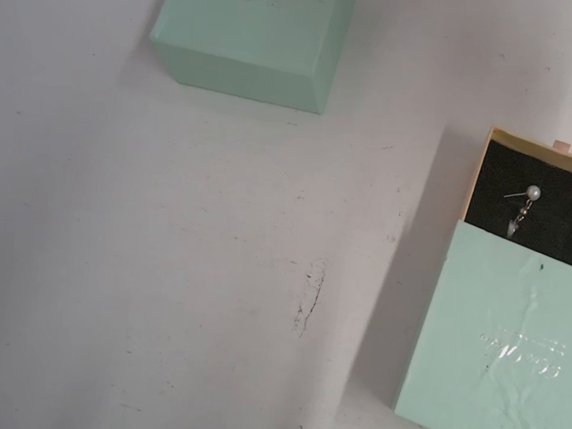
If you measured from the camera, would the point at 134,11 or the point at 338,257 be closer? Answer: point at 338,257
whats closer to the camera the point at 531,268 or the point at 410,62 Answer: point at 531,268
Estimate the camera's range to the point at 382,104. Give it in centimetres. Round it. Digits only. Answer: 25
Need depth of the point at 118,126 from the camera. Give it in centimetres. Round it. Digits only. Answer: 27
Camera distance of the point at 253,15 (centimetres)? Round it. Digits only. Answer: 24
